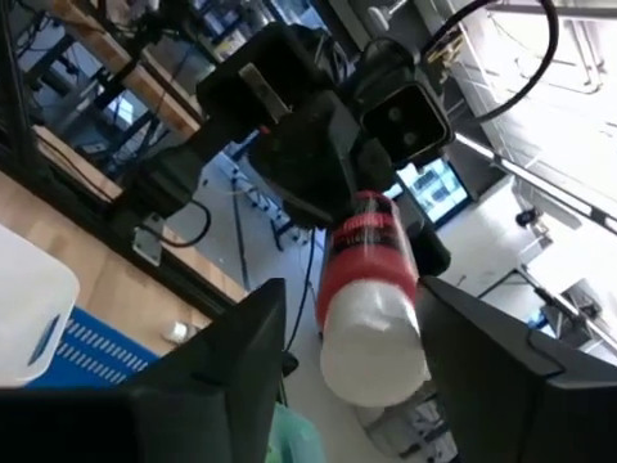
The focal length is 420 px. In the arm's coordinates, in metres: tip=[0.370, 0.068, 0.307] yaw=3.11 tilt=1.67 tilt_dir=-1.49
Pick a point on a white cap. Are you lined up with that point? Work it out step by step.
White cap: pixel (375, 346)
Where the gripper would land if it went straight down: (361, 300)
Error right in the picture ≈ 0.009 m
Error up in the picture ≈ -0.008 m
Picture right, in the arm's axes = (cos(yaw), sin(yaw)) = (cos(3.11), sin(3.11)) = (-1.000, 0.032)
Picture up, in the arm's axes = (-sin(yaw), cos(yaw)) = (-0.032, -1.000)
Move = error right * picture right + error up * picture up = 0.009 * (-1.000, 0.032) + (-0.008) * (-0.032, -1.000) = (-0.009, 0.008) m
New position = tip + move = (0.370, 0.068) + (-0.009, 0.008) = (0.361, 0.076) m
Length of the move = sqrt((-0.009)^2 + 0.008^2) = 0.012 m
Lined up (within 0.02 m)? 0.012 < 0.02, so yes
